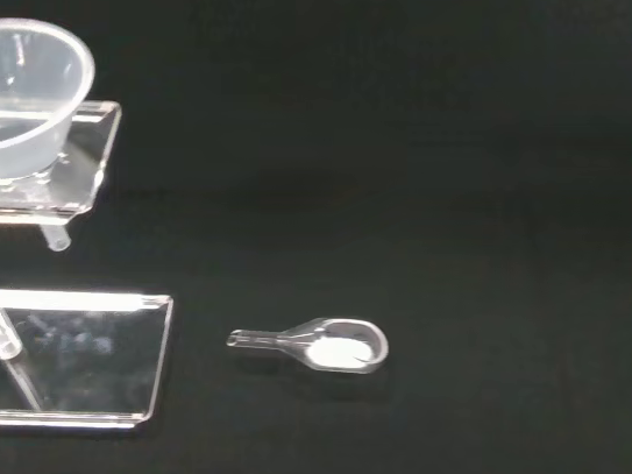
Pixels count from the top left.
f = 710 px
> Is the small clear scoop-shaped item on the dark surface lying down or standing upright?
It is lying down on its side.
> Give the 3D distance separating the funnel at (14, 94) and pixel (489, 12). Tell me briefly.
The straight-line distance between the funnel at (14, 94) and pixel (489, 12) is 0.568 metres.
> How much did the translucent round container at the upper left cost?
The photo doesn't show its price, so I can't tell.
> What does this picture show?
Several clear and translucent items, including a scoop-shaped piece, a rounded cup-like container and flat clear trays or stands, sit on a black surface.
